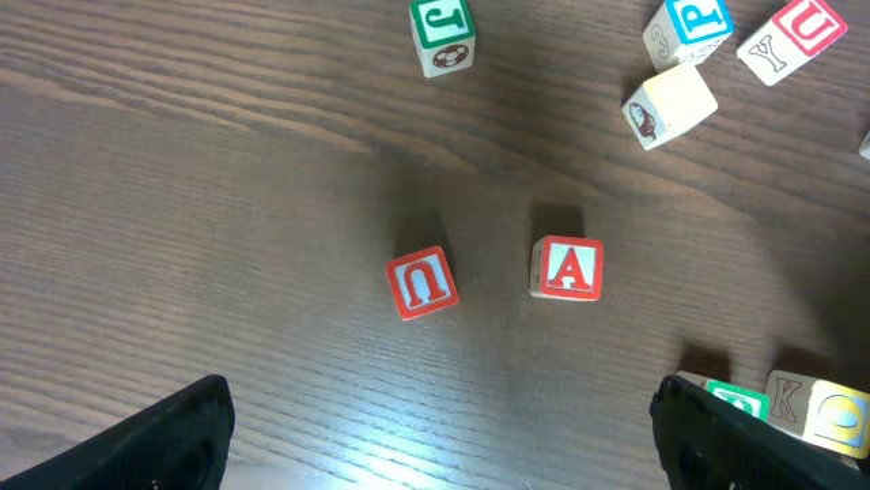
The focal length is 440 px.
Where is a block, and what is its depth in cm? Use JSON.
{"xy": [442, 25], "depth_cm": 23.6}
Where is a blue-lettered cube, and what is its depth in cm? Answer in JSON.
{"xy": [689, 26], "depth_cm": 23.2}
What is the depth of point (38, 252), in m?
0.255
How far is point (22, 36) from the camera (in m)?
0.273
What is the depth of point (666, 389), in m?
0.089
